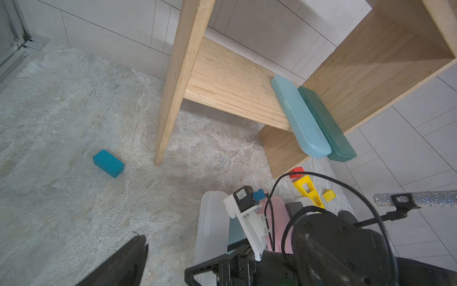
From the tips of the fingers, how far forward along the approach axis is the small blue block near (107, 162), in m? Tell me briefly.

The axial distance from the jaws to the small blue block near (107, 162) is 0.205 meters.

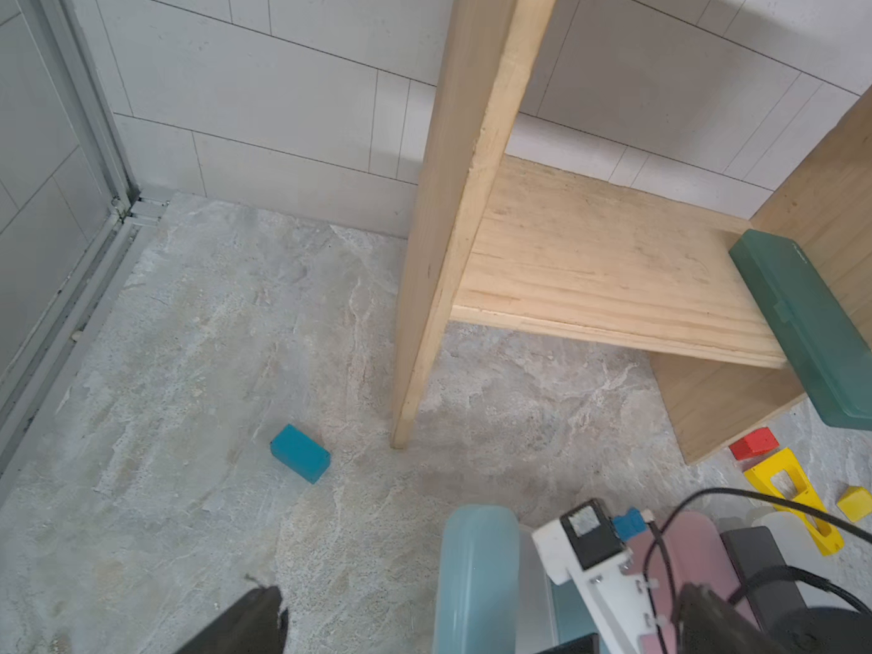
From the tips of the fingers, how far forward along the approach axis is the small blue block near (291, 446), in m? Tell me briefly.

The axial distance from the jaws to the small blue block near (291, 446) is 0.255 meters.

